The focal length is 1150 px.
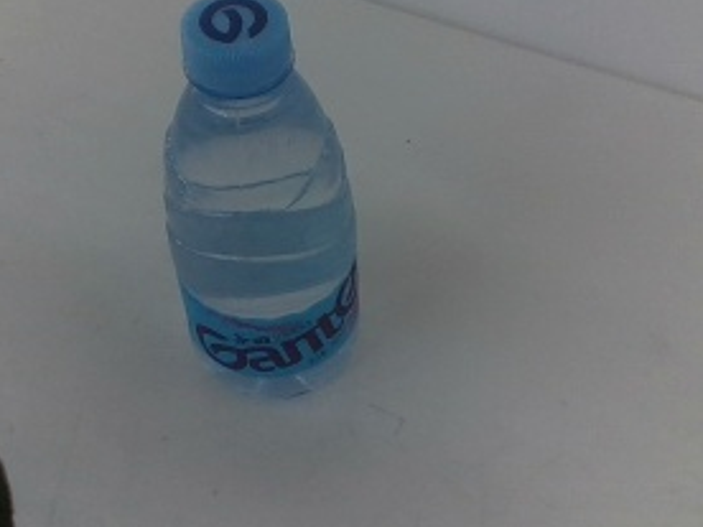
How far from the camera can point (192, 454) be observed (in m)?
0.43

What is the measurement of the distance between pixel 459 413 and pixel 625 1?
0.22 meters

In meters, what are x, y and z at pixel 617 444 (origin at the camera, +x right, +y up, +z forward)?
(0.099, -0.068, 0.440)

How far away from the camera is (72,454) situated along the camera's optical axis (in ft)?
1.42

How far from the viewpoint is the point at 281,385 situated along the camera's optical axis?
42.9 cm

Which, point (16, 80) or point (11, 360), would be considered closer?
point (11, 360)

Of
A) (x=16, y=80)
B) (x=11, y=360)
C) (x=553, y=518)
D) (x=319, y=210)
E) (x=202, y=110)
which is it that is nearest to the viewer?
(x=202, y=110)

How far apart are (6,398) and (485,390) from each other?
18.6 centimetres

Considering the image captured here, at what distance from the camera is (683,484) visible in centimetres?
43.0

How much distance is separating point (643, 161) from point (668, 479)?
0.524 feet

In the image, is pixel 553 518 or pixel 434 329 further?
pixel 434 329

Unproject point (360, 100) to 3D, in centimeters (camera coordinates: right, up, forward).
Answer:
(0.4, 7.8, 55.1)

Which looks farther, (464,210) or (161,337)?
(464,210)

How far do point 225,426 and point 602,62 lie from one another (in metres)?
0.27

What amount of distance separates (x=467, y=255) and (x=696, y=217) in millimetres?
102

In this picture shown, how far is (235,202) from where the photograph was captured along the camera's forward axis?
35.7 centimetres

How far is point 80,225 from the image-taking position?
0.49 m

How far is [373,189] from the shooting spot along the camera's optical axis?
1.692 feet

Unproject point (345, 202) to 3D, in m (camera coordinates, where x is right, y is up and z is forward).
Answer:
(-0.002, 0.021, 0.386)

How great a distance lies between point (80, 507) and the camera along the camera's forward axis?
16.51 inches

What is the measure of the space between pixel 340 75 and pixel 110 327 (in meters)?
0.18

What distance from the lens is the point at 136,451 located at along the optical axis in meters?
0.43

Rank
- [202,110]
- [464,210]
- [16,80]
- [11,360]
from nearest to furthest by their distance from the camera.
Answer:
[202,110] → [11,360] → [464,210] → [16,80]
